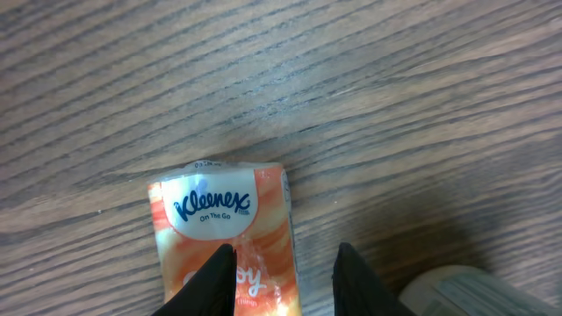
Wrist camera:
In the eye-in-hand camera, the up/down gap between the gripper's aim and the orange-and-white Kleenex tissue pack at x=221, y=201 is 12 mm up.
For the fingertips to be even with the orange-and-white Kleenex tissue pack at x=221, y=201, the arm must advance 17 mm.
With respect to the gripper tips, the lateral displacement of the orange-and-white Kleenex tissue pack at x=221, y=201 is 21 mm left.
